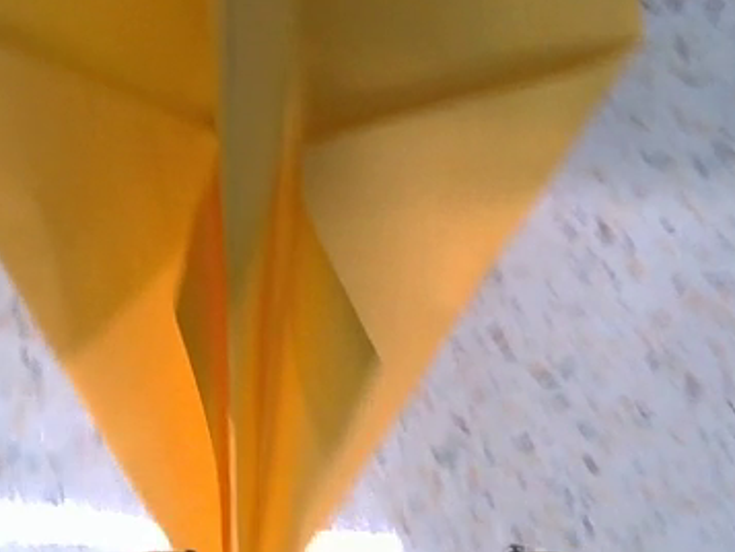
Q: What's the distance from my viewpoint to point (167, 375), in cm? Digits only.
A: 12.9
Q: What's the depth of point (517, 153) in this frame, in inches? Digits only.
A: 5.2
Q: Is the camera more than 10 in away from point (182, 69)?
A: no
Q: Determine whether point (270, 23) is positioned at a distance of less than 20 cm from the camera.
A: yes
